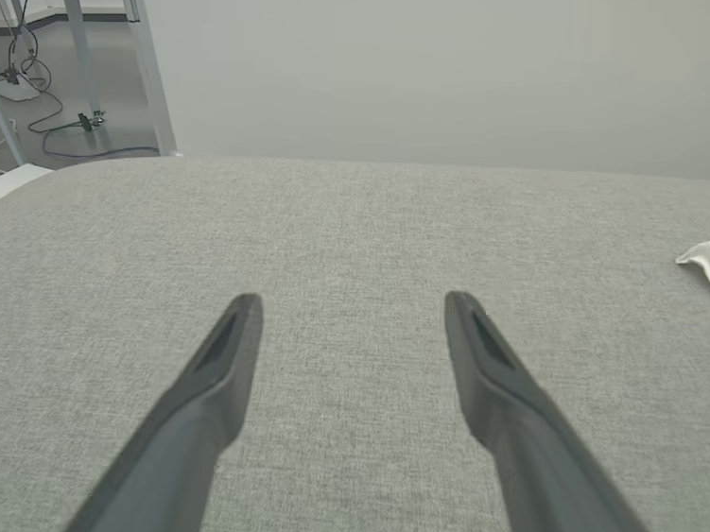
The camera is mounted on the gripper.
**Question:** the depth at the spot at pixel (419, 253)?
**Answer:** Looks like 28.0 cm.

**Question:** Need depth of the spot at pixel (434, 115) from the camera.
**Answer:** Around 59.8 cm.

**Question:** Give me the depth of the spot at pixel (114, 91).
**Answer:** The depth is 163.4 cm.

